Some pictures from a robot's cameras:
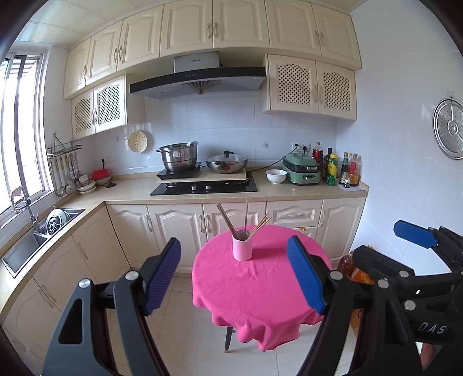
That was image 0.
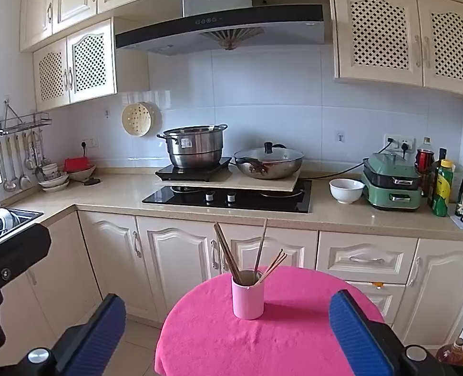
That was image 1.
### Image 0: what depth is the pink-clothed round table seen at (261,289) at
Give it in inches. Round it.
22 in

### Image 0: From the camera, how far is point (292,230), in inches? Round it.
35 in

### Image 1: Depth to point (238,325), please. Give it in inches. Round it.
26 in

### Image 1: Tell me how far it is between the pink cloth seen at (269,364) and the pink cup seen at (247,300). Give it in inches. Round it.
7 in

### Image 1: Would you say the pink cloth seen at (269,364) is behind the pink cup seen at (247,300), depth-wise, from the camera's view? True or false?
False

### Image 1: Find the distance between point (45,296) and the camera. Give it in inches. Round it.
46 in

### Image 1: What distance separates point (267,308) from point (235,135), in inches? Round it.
44 in

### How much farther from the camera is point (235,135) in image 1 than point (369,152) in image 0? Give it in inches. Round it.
25 in

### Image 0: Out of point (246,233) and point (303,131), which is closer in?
Point (246,233)

